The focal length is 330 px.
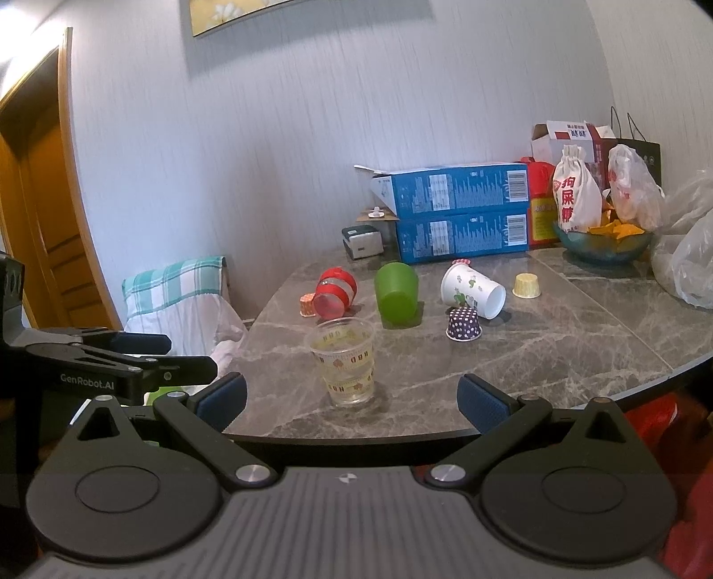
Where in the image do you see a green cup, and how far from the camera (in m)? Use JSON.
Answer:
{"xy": [397, 294], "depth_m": 0.465}

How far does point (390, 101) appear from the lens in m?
0.814

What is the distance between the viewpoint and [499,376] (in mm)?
329

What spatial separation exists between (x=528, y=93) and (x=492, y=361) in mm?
878

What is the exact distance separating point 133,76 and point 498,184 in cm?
122.6

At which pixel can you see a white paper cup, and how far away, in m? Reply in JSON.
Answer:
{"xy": [473, 290], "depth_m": 0.437}

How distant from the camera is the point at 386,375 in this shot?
37.7 centimetres

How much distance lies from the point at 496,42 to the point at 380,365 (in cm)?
98.4

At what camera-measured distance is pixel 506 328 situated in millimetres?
415

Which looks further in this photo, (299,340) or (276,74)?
(276,74)

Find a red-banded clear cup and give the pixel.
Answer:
(335, 292)

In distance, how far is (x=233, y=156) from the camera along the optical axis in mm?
899

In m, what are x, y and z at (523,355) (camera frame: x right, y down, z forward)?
(0.201, 0.067, 0.352)

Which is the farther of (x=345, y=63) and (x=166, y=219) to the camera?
(x=166, y=219)

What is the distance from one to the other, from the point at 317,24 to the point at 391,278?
0.825 m

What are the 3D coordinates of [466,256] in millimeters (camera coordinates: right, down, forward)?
(253, -94, 710)

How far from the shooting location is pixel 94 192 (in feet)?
3.127

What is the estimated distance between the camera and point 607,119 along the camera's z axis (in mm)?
740

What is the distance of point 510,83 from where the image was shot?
29.68 inches

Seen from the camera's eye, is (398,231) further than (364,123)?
No
